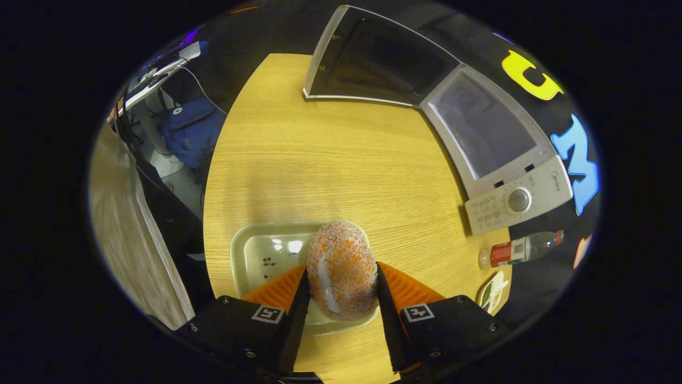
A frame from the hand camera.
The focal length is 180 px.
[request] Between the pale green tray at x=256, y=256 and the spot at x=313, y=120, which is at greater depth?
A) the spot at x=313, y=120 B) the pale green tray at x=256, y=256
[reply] A) the spot at x=313, y=120
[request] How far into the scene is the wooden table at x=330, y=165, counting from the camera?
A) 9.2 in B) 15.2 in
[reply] A) 9.2 in
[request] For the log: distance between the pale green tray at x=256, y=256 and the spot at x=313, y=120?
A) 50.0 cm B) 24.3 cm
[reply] B) 24.3 cm
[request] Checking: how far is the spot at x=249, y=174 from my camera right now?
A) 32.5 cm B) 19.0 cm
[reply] B) 19.0 cm
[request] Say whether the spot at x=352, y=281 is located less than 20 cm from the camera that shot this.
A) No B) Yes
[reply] B) Yes
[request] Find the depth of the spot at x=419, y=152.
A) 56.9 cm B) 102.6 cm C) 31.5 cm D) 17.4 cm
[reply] C) 31.5 cm
